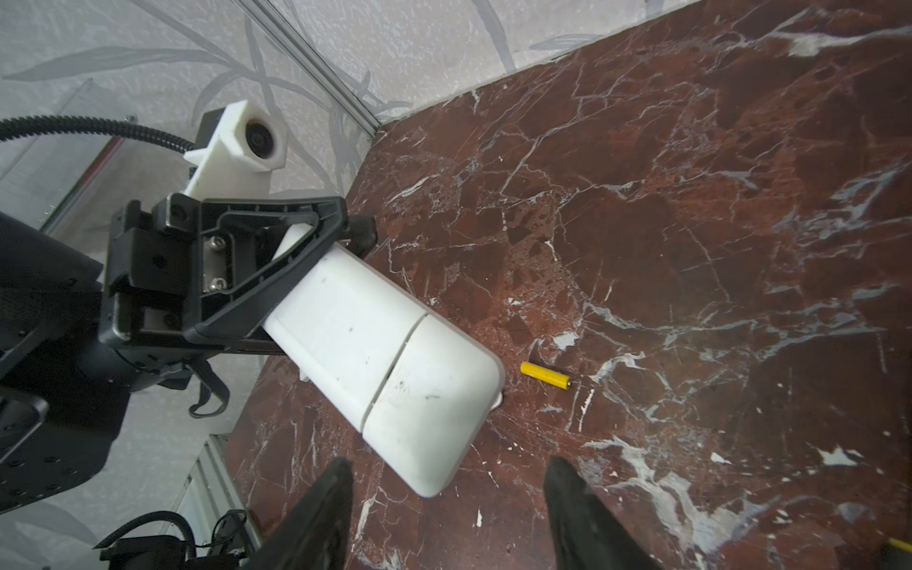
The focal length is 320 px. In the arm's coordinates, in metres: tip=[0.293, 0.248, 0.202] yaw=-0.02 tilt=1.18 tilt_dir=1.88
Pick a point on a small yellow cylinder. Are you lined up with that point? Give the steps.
Small yellow cylinder: pixel (555, 378)
Where the gripper would land, going straight down: (613, 497)
Offset right in the image ~ -0.019 m
Offset up in the image ~ 0.079 m
Image right, in the arm's axes = (cos(yaw), sin(yaw)) = (cos(-0.02), sin(-0.02)) = (1.000, -0.020)
Image up, in the arm's axes = (-sin(yaw), cos(yaw)) = (0.020, 1.000)
Move = offset right * image right + offset up * image up = -0.019 * (1.000, -0.020) + 0.079 * (0.020, 1.000) = (-0.017, 0.079) m
Goal = tip + move = (0.293, 0.248) + (-0.017, 0.079) = (0.276, 0.327) m
Distance to move = sqrt((-0.017)**2 + 0.079**2) = 0.081 m
Lined up (within 0.02 m)? 0.081 >= 0.02, so no
